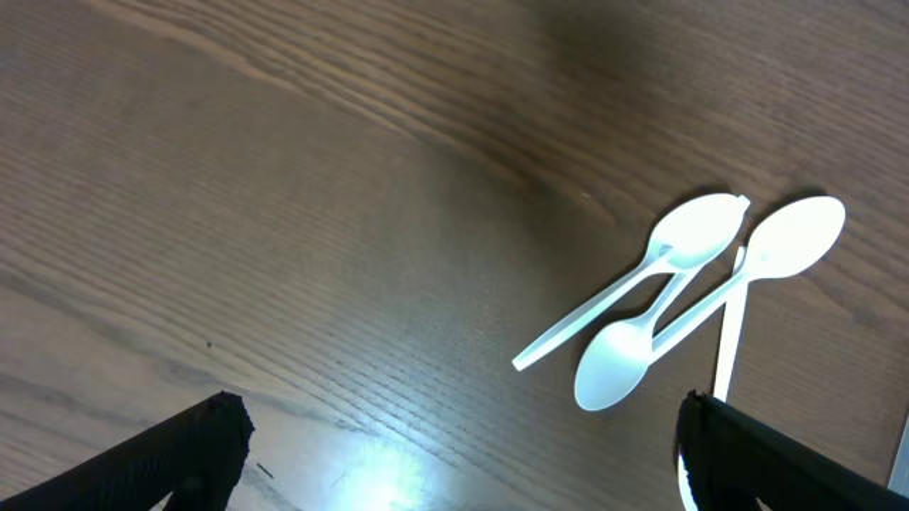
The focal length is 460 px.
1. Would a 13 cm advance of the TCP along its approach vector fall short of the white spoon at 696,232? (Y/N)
Y.
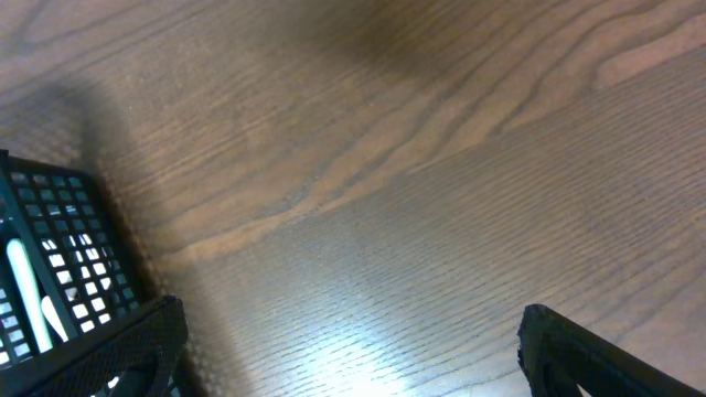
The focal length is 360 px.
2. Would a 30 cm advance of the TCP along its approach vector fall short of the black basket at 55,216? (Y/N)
N.
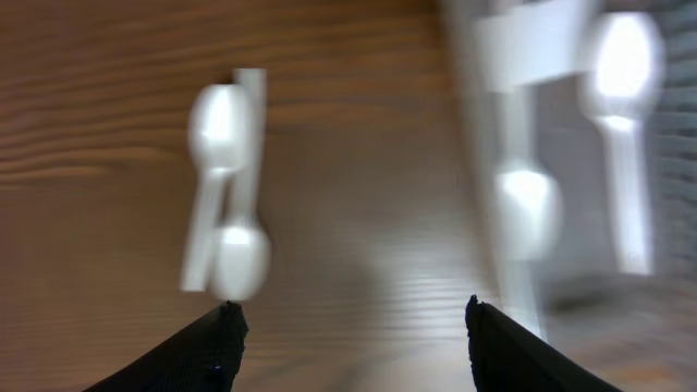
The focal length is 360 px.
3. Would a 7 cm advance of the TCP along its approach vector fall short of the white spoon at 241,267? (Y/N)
Y.
